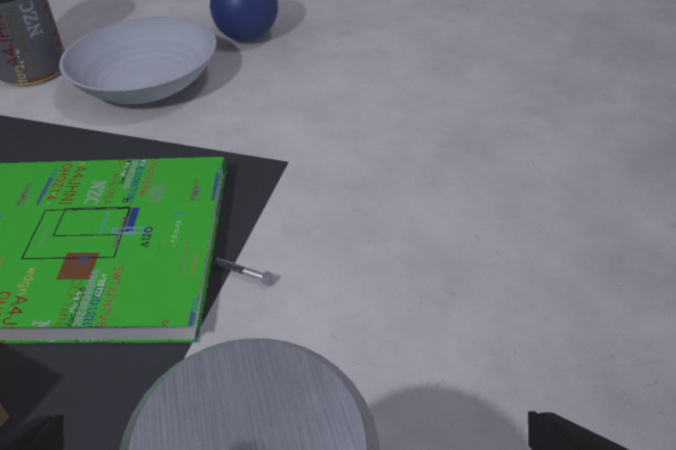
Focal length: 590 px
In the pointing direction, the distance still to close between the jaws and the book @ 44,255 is 9.2 in.
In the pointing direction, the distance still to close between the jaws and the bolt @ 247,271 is 9.0 in.
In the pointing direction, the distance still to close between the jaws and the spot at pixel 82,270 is 8.8 in.
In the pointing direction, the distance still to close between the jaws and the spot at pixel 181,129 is 14.1 in.
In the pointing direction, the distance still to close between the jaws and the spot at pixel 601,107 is 13.8 in.
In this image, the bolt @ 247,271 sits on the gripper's left.
